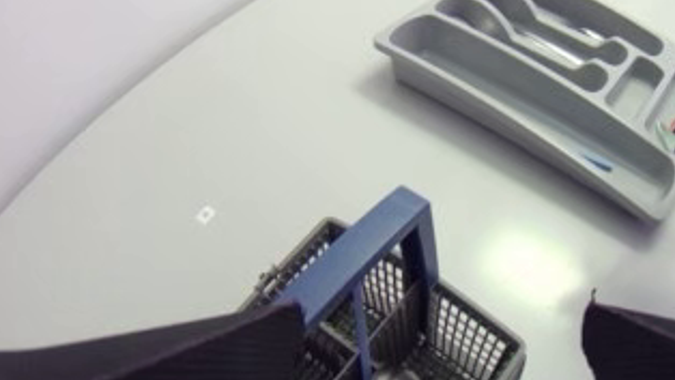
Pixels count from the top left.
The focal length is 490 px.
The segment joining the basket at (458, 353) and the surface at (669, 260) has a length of 23.5 centimeters.
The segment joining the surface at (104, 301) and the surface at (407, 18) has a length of 44.6 centimeters.
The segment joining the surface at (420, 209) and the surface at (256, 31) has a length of 53.8 centimeters.
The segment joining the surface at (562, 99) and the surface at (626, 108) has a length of 9.0 centimeters.
